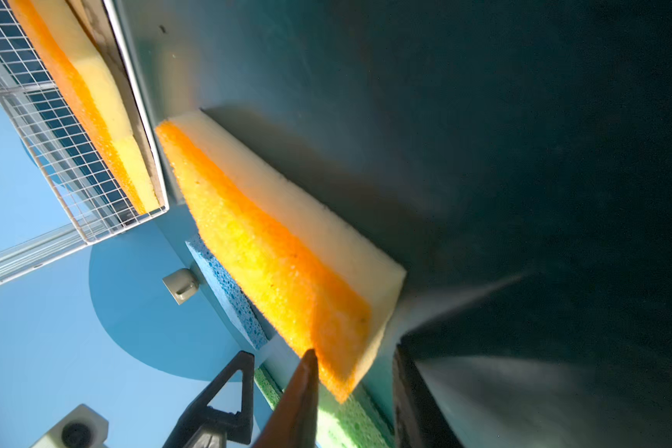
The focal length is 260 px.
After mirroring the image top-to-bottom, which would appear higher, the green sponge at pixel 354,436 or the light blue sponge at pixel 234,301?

the green sponge

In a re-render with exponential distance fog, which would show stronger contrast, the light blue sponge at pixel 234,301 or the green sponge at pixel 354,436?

the green sponge

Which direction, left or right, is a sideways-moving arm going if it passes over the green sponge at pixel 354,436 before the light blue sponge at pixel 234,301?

left

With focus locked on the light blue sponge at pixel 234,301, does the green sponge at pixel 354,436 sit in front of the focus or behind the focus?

in front of the focus

